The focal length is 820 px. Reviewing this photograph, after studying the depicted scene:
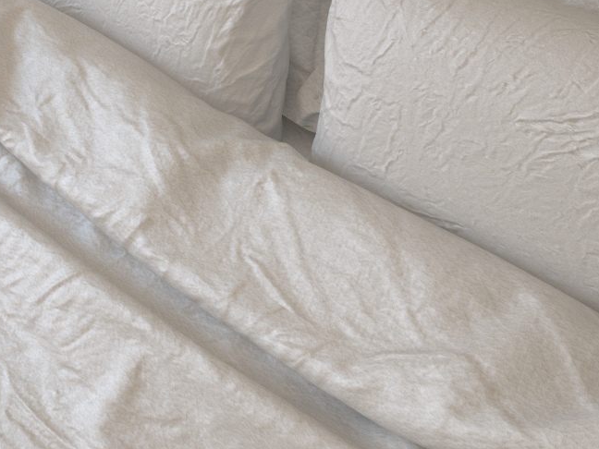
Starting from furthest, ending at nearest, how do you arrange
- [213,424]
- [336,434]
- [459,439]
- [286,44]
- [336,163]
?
[286,44] → [336,163] → [213,424] → [336,434] → [459,439]

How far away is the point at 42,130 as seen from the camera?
1.00m

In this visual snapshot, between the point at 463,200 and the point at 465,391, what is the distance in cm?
20

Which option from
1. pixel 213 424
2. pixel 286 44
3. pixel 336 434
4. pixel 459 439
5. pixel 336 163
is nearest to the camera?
pixel 459 439

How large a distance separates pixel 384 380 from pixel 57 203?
508 mm

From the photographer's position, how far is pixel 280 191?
2.83 ft

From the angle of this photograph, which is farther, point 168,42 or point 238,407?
point 168,42

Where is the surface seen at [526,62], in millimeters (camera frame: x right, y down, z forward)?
(199, -142, 713)

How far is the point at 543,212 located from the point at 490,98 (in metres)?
0.11

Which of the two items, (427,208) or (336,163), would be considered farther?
(336,163)

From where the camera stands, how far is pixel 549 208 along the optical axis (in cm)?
73

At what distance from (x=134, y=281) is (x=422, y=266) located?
0.34m

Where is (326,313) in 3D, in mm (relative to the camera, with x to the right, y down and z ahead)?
(26, 86, 790)

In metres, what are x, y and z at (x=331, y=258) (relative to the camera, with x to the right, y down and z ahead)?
(0.03, 0.03, 0.81)

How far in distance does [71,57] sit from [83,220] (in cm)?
21

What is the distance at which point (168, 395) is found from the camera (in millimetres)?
811

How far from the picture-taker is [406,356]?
2.38 ft

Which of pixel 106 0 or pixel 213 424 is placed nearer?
pixel 213 424

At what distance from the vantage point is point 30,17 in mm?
1064

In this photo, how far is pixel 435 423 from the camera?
0.67 m

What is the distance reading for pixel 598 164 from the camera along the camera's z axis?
2.26 ft

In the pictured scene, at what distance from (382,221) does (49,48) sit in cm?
51

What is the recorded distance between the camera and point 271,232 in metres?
0.85
